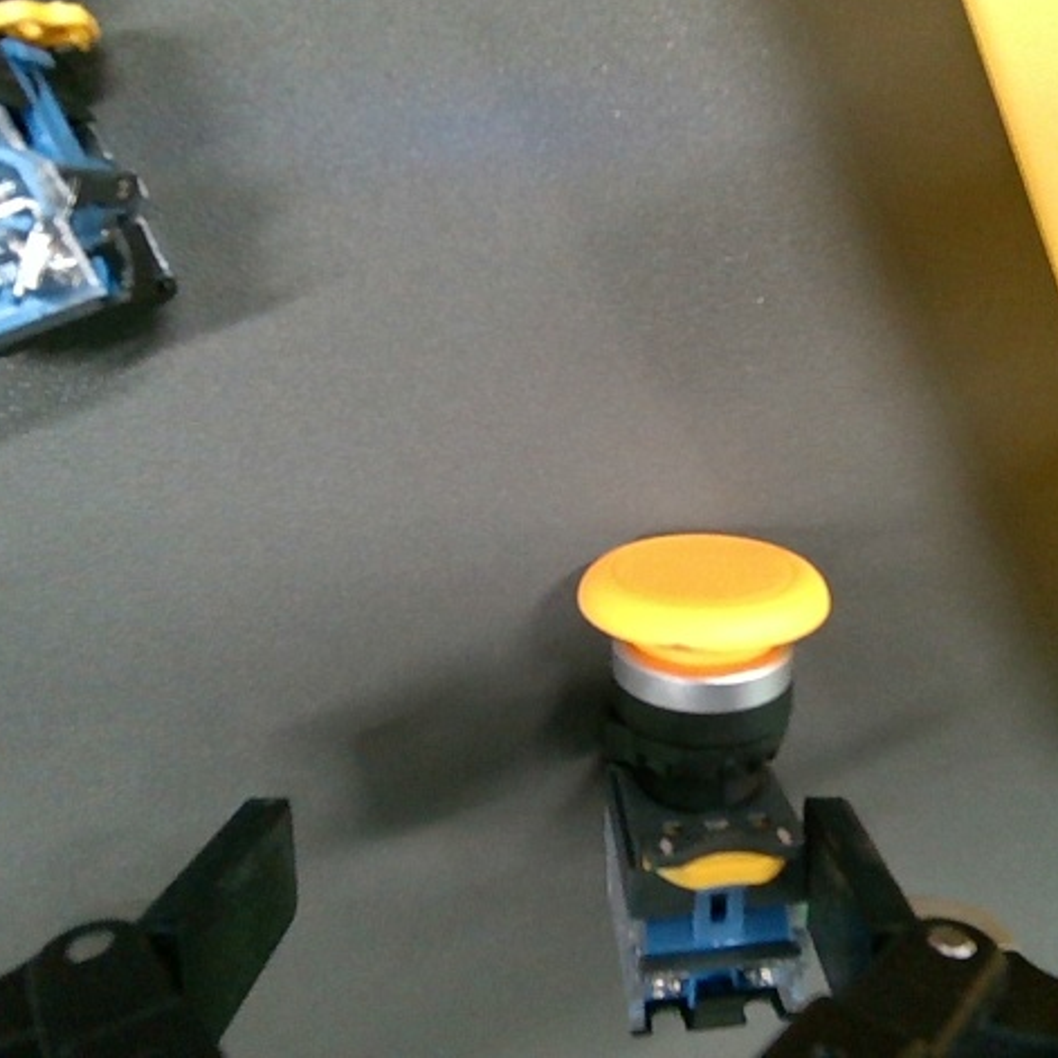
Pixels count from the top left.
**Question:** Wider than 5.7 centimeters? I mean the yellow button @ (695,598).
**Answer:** No.

